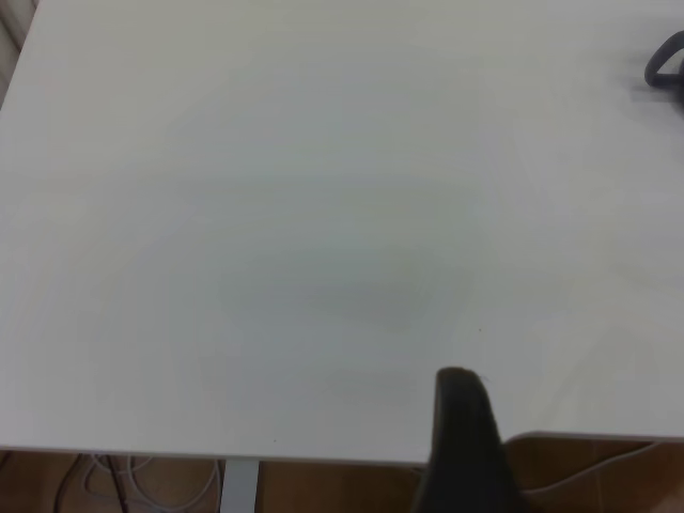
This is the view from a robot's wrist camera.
Q1. Estimate depth: the point at <84, 205>.
A1. Estimated at 53.4 centimeters.

Q2. Find the distance between the point at <10, 138> and the point at <133, 249>.
A2. It's about 16.2 centimeters.

Q3. What distance is the point at <133, 249> from the camera at?
A3. I'd estimate 51.6 centimeters.

Q4. Give me the range from the camera to the point at <647, 280>.
A4. Maybe 50.3 centimeters.

Q5. Depth reading at the point at <146, 227>?
A5. Estimated at 52.5 centimeters.

